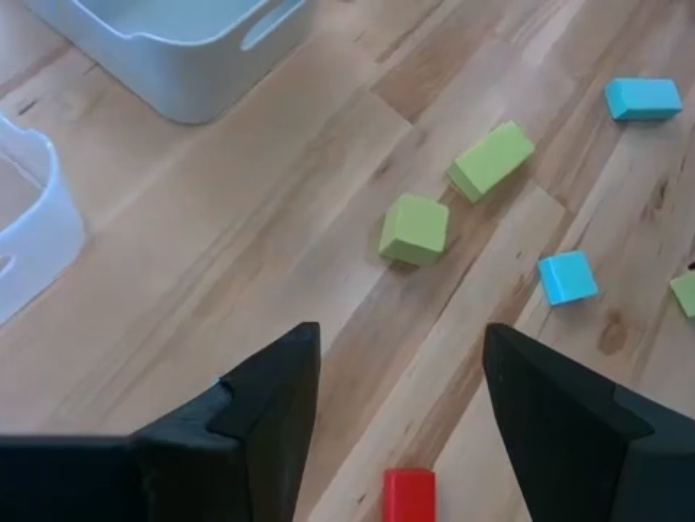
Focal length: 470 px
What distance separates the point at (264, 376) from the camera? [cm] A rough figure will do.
8 cm
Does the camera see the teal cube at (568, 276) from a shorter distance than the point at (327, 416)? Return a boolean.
False
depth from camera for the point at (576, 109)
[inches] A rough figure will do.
14 in
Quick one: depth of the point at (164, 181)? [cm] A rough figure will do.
27 cm
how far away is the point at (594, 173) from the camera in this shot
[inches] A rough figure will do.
14 in
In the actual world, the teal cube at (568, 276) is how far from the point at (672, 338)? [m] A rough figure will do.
0.10 m
